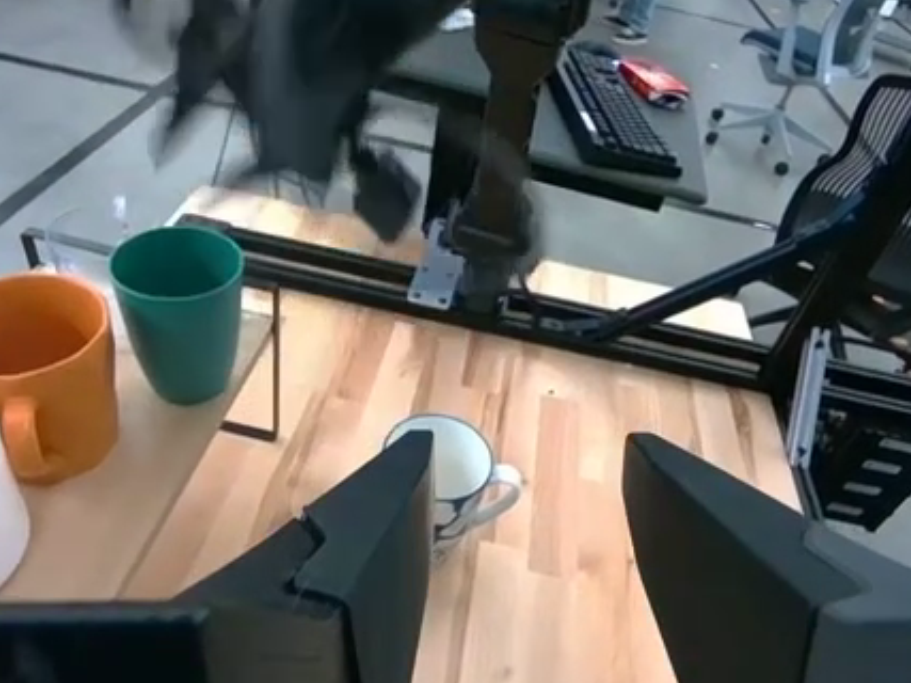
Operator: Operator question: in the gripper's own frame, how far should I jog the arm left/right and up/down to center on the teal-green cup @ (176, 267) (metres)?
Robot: In the gripper frame, pointing the fingers straight at the teal-green cup @ (176, 267) calls for a shift of 0.21 metres left and 0.06 metres down.
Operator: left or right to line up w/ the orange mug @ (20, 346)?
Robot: That's left.
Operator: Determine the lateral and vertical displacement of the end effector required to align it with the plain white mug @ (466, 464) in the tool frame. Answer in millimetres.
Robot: The sideways and vertical offset from the gripper's axis to the plain white mug @ (466, 464) is 14 millimetres left and 216 millimetres down.
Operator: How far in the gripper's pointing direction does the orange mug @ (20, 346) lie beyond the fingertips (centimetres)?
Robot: 28 centimetres in the pointing direction.
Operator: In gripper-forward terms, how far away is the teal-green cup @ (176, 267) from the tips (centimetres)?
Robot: Looks like 36 centimetres.
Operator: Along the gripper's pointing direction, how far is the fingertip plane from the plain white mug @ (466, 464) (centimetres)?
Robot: About 37 centimetres, forward only.
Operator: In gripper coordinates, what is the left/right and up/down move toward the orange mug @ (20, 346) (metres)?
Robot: The alignment correction needed for the orange mug @ (20, 346) in the tool frame is 0.28 metres left and 0.09 metres down.
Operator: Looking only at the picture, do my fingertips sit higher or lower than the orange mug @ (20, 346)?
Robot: The fingertips are lower in the picture.
